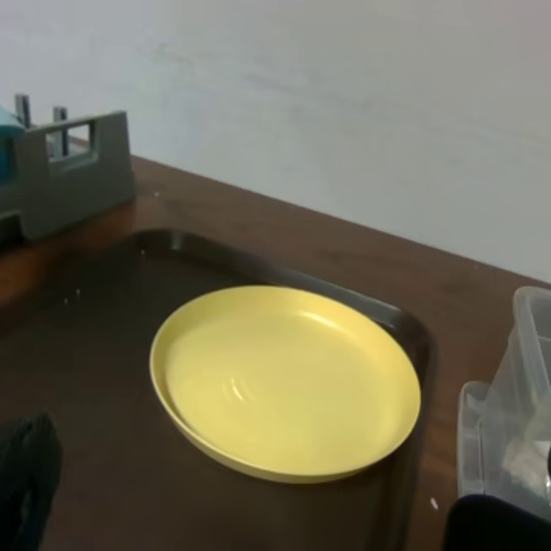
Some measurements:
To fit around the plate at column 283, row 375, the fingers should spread 7.1 inches.
